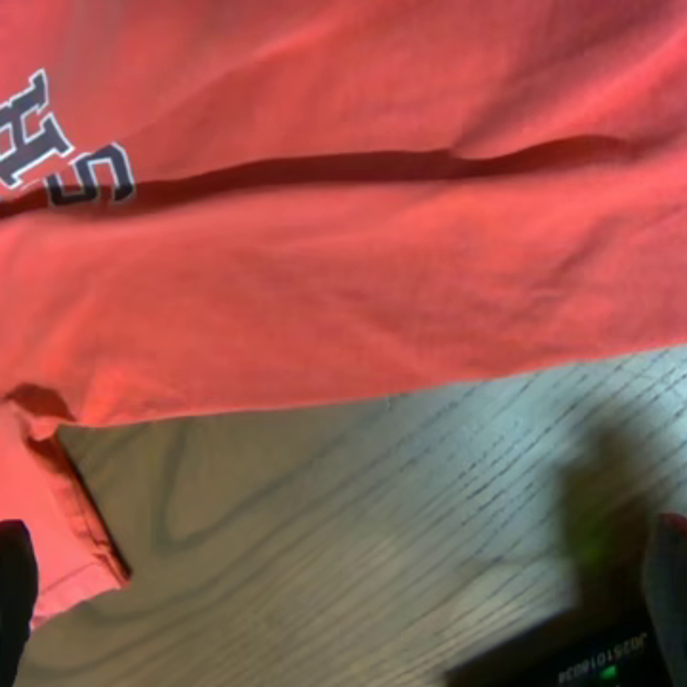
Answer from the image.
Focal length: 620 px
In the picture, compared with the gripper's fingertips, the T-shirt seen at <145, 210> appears higher.
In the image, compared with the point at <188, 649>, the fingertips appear higher.
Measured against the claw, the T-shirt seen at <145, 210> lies left.
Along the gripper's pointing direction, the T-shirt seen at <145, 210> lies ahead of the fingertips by 19.9 cm.
